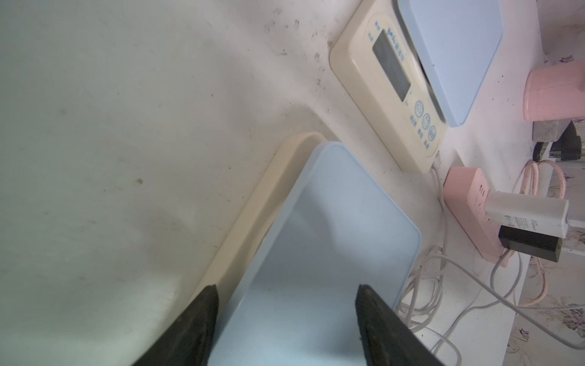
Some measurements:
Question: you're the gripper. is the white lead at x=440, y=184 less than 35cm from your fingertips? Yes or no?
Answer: Yes

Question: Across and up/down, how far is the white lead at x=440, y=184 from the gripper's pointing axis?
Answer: Right 17.6cm, down 2.3cm

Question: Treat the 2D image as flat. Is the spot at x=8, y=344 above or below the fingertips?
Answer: Below

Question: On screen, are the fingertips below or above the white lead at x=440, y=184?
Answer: Below

